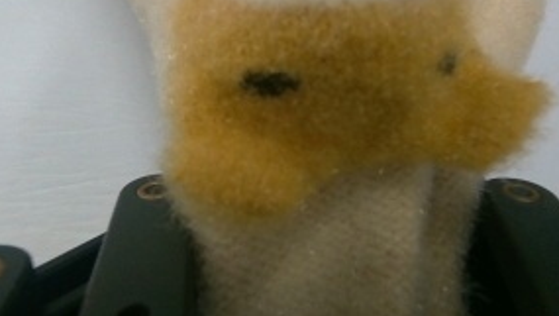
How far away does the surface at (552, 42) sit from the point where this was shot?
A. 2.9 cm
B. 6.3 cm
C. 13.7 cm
C.
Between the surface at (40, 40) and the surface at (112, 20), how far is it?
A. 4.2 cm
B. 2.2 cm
B.
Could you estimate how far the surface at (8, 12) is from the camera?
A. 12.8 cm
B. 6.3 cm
A.
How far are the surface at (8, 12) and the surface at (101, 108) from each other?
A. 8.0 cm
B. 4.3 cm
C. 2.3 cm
B.
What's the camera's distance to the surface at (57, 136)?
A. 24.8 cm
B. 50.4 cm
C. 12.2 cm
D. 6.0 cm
C.
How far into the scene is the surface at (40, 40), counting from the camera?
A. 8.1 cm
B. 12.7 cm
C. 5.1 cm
B.
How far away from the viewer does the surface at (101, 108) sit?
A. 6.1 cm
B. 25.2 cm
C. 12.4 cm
C.
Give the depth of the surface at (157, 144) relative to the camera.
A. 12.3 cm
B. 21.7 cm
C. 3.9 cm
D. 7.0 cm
A.
